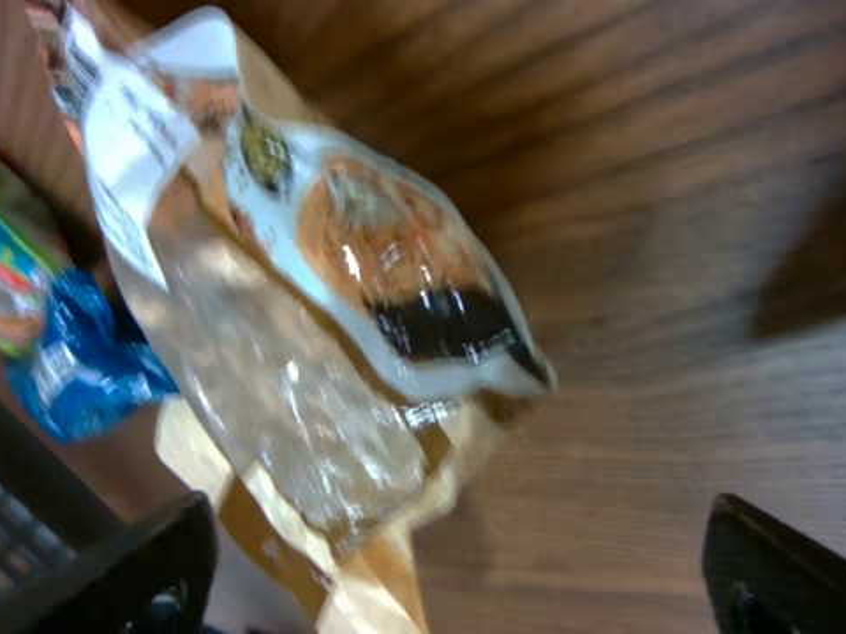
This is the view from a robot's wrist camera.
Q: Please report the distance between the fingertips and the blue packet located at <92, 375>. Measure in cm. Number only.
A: 17.9
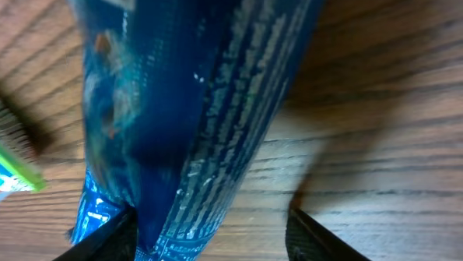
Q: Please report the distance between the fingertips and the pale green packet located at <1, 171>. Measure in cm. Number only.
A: 8.4
